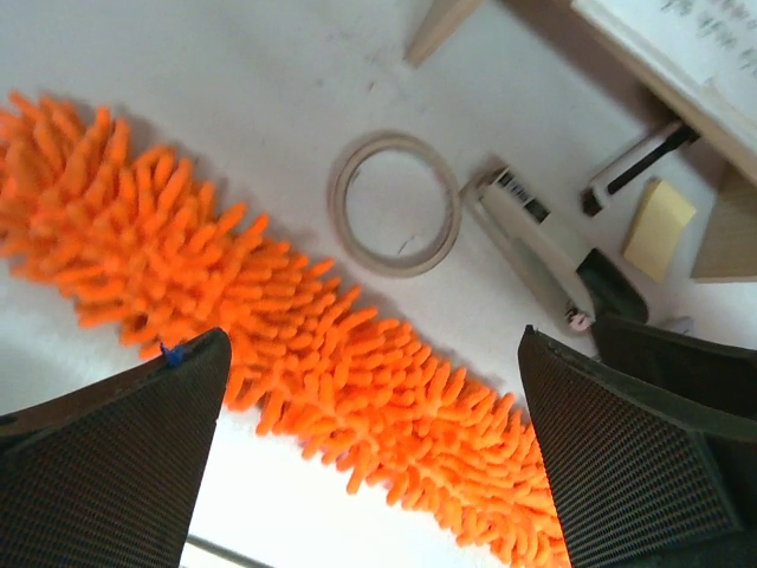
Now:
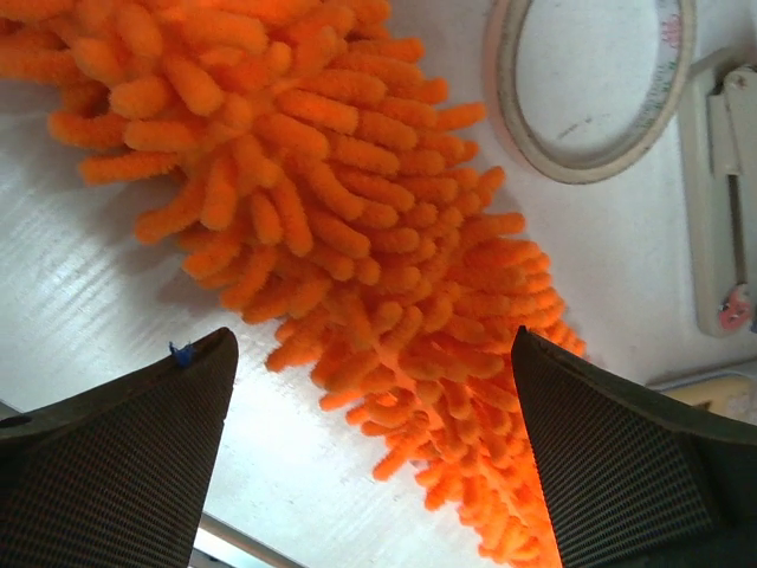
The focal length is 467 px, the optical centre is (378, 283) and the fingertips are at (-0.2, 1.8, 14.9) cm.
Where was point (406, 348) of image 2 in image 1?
[334, 399]
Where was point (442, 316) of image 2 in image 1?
[343, 374]
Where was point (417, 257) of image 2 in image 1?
[315, 347]
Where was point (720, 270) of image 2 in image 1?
[552, 296]
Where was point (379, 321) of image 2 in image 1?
[305, 388]
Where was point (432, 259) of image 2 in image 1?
[324, 345]
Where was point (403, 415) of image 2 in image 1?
[348, 443]
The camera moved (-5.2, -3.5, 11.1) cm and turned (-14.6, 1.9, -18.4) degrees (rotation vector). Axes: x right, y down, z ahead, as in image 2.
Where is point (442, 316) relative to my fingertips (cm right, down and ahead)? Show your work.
In image 1: (343, 374)
Lens distortion: small
With the camera's turn undone = (343, 374) rotated by (14.6, -1.9, 18.4) degrees = (320, 238)
Parallax in x = 320 - 442 = -122 px
Pixels from centre = 320 - 378 = -58 px
Depth = (focal length · move right - pixels from centre · move ahead) / parallax = (467 · (-5.2) - (-58) · 11.1) / (-122) = (-2428.4 - (-643.8)) / (-122) = -1784.6 / (-122) = 14.6 cm
Right of the camera = (x - centre x) · depth / focal length = (442 - 378) · 14.6 / 467 = 2.0 cm
Down from the camera = (y - centre y) · depth / focal length = (316 - 283) · 14.6 / 467 = 1.0 cm
From the fingertips = (right, down, depth) - fingertips = (2.0, 1.0, 14.6) - (-0.2, 1.8, 14.9) = (2.2, -0.8, -0.3) cm
Would closing now pinch that exact spot? maybe
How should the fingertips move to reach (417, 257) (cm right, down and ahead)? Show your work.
In image 1: (315, 347)
Lens distortion: small
With the camera's turn undone = (315, 347) rotated by (14.6, -1.9, 18.4) degrees = (301, 203)
Parallax in x = 301 - 417 = -116 px
Pixels from centre = 301 - 378 = -77 px
Depth = (focal length · move right - pixels from centre · move ahead) / parallax = (467 · (-5.2) - (-77) · 11.1) / (-116) = (-2428.4 - (-854.7)) / (-116) = -1573.7 / (-116) = 13.6 cm
Right of the camera = (x - centre x) · depth / focal length = (417 - 378) · 13.6 / 467 = 1.1 cm
Down from the camera = (y - centre y) · depth / focal length = (257 - 283) · 13.6 / 467 = -0.8 cm
From the fingertips = (right, down, depth) - fingertips = (1.1, -0.8, 13.6) - (-0.2, 1.8, 14.9) = (1.3, -2.6, -1.3) cm
Would closing now pinch that exact spot? no
